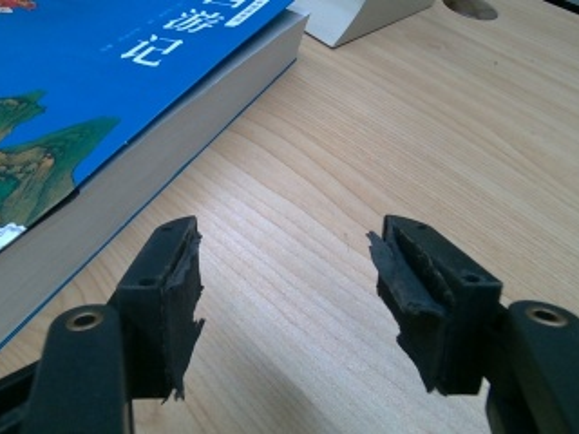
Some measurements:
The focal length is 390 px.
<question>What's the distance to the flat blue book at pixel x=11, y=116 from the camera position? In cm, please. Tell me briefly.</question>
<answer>About 13.8 cm from the camera.</answer>
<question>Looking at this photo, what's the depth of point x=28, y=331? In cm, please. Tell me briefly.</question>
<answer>I'd say 12.5 cm.</answer>
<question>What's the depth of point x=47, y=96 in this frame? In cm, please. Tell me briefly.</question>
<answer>14.6 cm or so.</answer>
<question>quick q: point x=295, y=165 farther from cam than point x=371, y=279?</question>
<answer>Yes.</answer>
